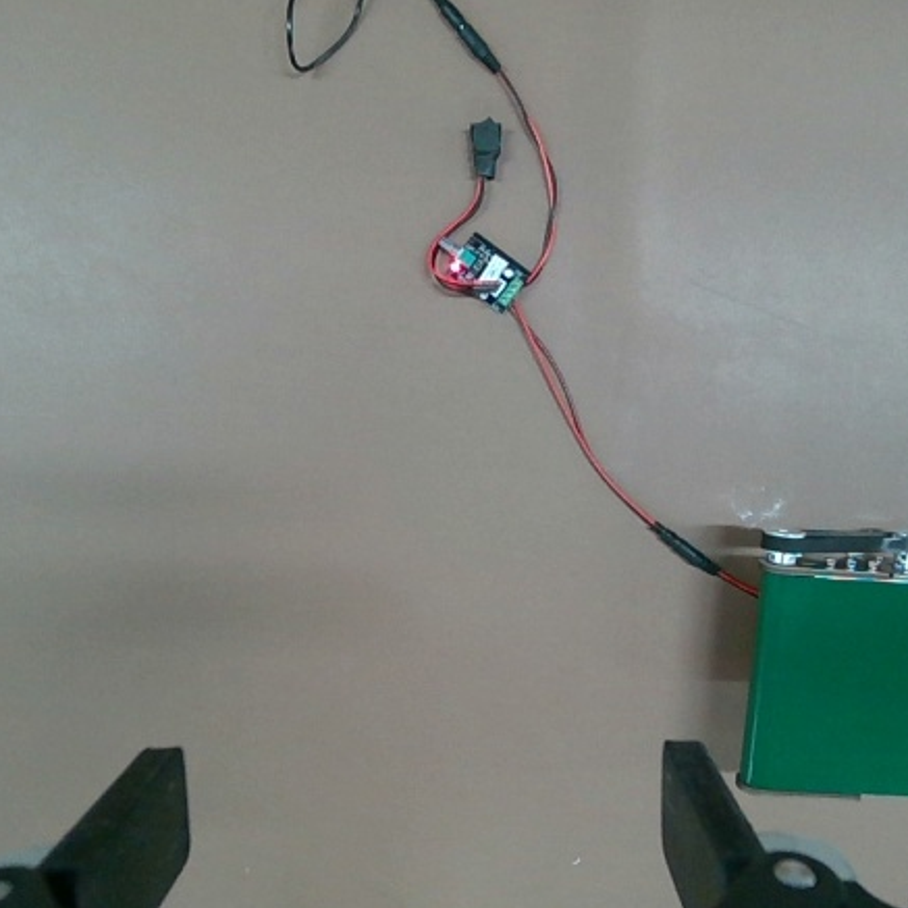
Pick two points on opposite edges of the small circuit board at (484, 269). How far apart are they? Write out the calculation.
Actual size ≈ 4.9 cm
Opposite edges: (461, 252), (517, 294)
Size in pixels = sqrt((517 - 461)^2 + (294 - 252)^2) = 70 px
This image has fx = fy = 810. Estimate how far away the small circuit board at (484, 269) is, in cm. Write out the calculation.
Distance = focal length * actual size / size in pixels = 810 * 4.9 / 70 = 56.7 cm
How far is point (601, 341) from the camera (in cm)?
57.8
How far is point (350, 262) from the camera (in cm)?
56.8
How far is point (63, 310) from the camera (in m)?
0.567
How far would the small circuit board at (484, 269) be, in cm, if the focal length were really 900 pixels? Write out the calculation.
Distance = focal length * actual size / size in pixels = 900 * 4.9 / 70 = 63.0 cm
